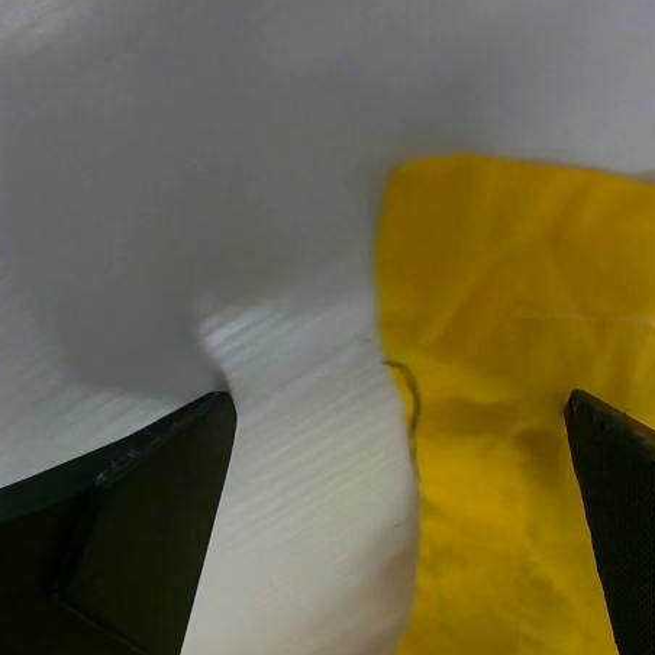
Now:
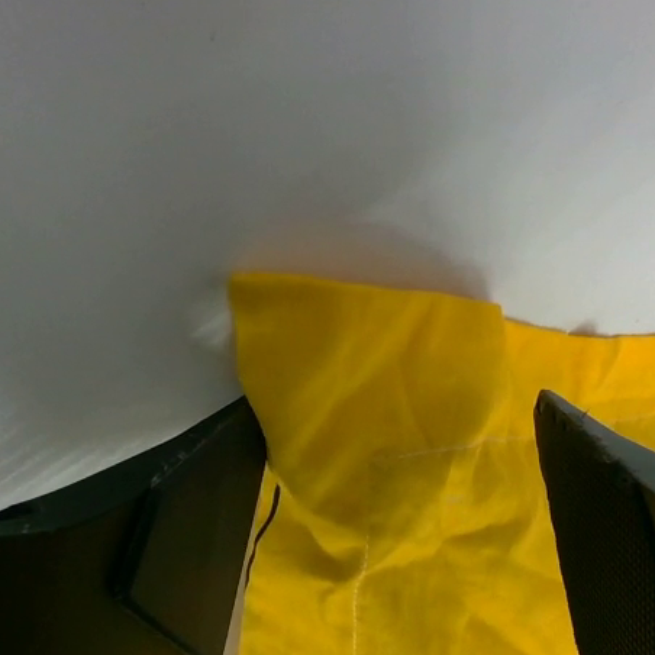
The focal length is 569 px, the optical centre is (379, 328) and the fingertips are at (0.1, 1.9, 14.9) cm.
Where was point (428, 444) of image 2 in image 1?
[593, 326]
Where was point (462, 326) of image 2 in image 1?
[632, 210]
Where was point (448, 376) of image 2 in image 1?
[616, 261]
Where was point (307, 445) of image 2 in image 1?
[453, 317]
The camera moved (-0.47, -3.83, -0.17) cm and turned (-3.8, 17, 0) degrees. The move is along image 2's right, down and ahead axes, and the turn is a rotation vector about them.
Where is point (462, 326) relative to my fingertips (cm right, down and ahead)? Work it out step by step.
Match in image 1: (632, 210)
Lens distortion: small
Corrected for the turn = (632, 210) rotated by (3.8, -17, 0) degrees = (451, 181)
Parallax in y = 181 - 326 = -145 px
Pixels from centre = 181 - 328 = -147 px
Depth = (focal length × move down - pixels from centre × move ahead) / parallax = (569 × (-3.83) - (-147) × (-0.17)) / (-145) = (-2179.27 - 24.99) / (-145) = -2204.26 / (-145) = 15.2 cm
Right of the camera = (x - centre x) × depth / focal length = (462 - 379) × 15.2 / 569 = 2.2 cm
Down from the camera = (y - centre y) × depth / focal length = (326 - 328) × 15.2 / 569 = -0.1 cm
From the fingertips = (right, down, depth) - fingertips = (2.2, -0.1, 15.2) - (0.1, 1.9, 14.9) = (2.1, -2.0, 0.3) cm
Would the fingertips close on that exact spot? no
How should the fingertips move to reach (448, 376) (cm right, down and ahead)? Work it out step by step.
Match in image 1: (616, 261)
Lens distortion: small
Corrected for the turn = (616, 261) rotated by (3.8, -17, 0) degrees = (436, 228)
Parallax in y = 228 - 376 = -148 px
Pixels from centre = 228 - 328 = -100 px
Depth = (focal length × move down - pixels from centre × move ahead) / parallax = (569 × (-3.83) - (-100) × (-0.17)) / (-148) = (-2179.27 - 17) / (-148) = -2196.27 / (-148) = 14.8 cm
Right of the camera = (x - centre x) × depth / focal length = (448 - 379) × 14.8 / 569 = 1.8 cm
Down from the camera = (y - centre y) × depth / focal length = (376 - 328) × 14.8 / 569 = 1.2 cm
From the fingertips = (right, down, depth) - fingertips = (1.8, 1.2, 14.8) - (0.1, 1.9, 14.9) = (1.7, -0.7, -0.1) cm
Would the fingertips close on that exact spot? maybe
